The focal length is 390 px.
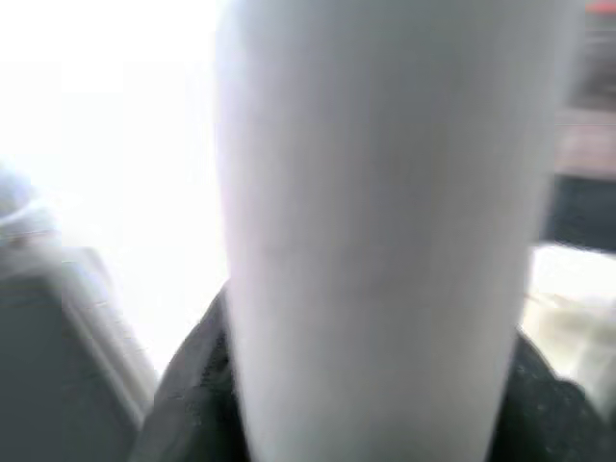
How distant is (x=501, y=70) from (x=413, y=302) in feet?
0.102

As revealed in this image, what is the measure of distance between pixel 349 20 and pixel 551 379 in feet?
0.208

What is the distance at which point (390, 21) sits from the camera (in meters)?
0.044

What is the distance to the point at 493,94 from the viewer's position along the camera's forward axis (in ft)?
0.156

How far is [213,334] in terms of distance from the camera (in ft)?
0.229

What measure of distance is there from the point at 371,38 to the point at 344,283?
0.030m

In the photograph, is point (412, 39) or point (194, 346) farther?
point (194, 346)

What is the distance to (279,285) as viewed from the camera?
0.189 feet

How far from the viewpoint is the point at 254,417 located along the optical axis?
61 mm

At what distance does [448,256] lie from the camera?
0.173 ft

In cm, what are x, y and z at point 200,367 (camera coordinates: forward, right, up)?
(6.3, -1.7, -2.3)

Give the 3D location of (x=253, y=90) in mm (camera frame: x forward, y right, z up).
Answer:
(51, -7, 17)

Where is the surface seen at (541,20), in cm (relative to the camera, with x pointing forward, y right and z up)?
(4.7, 2.8, 2.4)

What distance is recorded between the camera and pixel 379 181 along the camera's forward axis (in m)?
0.049

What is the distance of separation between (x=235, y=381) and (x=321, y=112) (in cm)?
4.4

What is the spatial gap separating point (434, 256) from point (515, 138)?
0.060ft

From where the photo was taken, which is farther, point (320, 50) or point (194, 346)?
point (194, 346)

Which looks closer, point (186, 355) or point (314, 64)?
point (314, 64)

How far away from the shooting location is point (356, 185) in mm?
49

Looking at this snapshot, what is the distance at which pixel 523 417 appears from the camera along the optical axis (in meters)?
0.061
